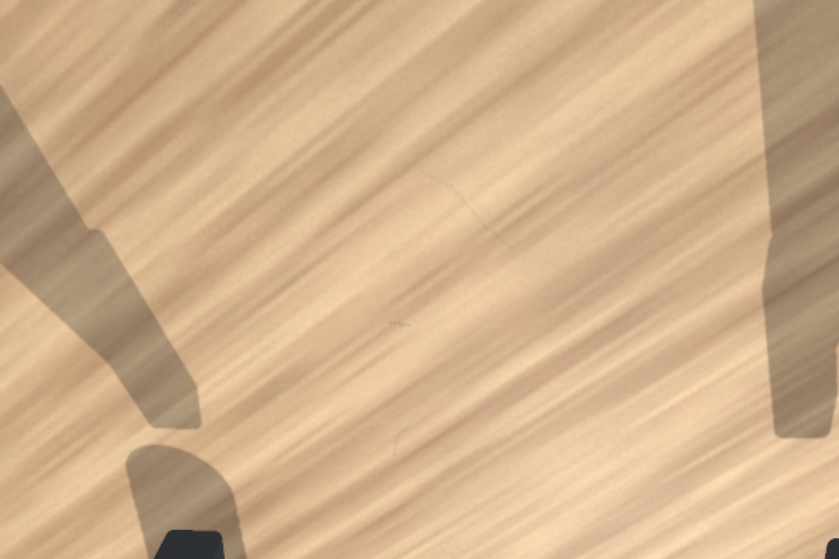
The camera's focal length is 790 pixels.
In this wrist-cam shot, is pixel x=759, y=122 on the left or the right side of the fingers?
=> right
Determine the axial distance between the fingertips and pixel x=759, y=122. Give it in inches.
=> 0.6 inches
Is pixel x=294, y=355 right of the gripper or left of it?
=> left
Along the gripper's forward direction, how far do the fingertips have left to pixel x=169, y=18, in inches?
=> 0.6 inches
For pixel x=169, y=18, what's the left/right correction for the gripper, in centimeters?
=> 6.0 centimeters to the left
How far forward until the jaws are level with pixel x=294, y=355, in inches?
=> 0.7 inches
